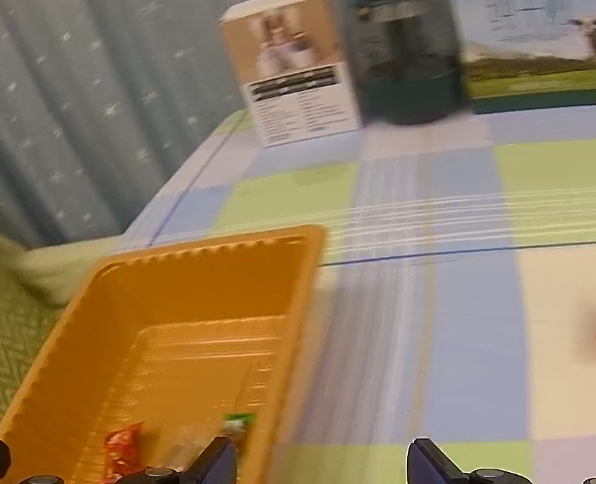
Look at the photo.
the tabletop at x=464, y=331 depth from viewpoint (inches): 13.5
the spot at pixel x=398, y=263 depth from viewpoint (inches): 16.5
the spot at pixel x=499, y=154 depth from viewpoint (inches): 20.0
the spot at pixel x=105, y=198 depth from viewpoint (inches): 46.3
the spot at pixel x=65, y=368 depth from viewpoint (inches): 14.5
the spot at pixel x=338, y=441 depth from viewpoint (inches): 11.9
